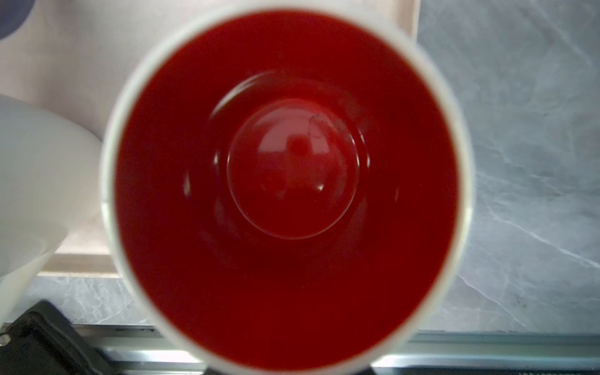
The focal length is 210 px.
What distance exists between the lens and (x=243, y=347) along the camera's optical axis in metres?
0.05

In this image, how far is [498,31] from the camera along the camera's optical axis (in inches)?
4.54

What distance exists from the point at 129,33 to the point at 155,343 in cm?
19.5

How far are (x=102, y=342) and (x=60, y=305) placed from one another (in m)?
0.04

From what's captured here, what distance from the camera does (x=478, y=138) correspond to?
0.12 metres

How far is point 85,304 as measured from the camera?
0.15 meters

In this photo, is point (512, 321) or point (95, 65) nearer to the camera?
point (95, 65)

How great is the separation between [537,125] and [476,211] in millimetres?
56

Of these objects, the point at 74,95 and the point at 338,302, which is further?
the point at 74,95

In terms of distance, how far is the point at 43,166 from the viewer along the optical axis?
8.7 centimetres

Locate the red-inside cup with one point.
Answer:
[285, 162]

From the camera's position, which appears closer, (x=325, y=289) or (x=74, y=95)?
(x=325, y=289)

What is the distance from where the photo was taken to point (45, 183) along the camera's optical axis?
0.09 m

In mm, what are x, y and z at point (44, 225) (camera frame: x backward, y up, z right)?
(-90, -18, -106)

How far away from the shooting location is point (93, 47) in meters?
0.12

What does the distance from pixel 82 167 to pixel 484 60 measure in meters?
0.22

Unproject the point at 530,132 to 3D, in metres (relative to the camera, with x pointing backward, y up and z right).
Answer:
(-0.123, 0.027, 0.139)

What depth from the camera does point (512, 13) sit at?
11.4cm
